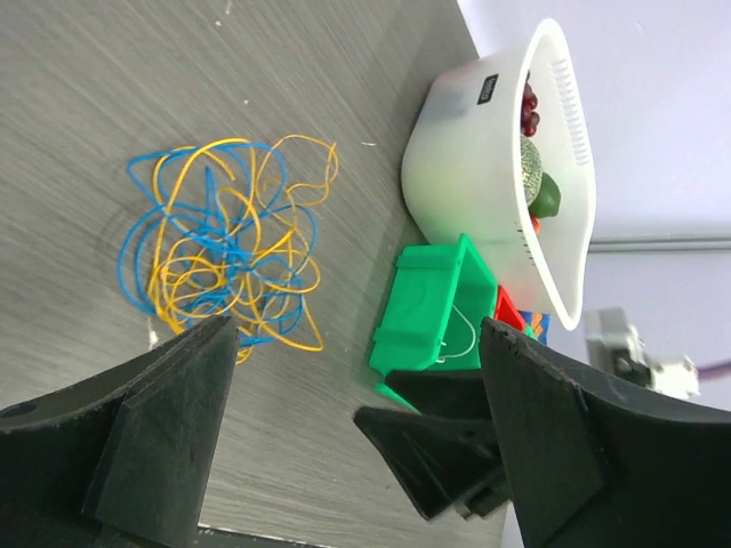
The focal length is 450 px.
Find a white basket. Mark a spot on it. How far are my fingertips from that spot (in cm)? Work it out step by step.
Where the fingertips would meet: at (356, 331), depth ≈ 14.9 cm
White basket: at (460, 168), depth ≈ 44.8 cm
Ahead = object depth − fingertip depth = 44.8 − 14.9 = 29.9 cm
Right of the fingertips ≈ 9.8 cm
Down from the fingertips ≈ -12.6 cm
Distance = √(ahead² + right² + down²) = √(29.9² + 9.8² + (-12.6)²) = 33.9 cm
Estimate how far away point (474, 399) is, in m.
0.324
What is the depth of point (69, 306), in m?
0.246
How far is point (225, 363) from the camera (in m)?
0.140
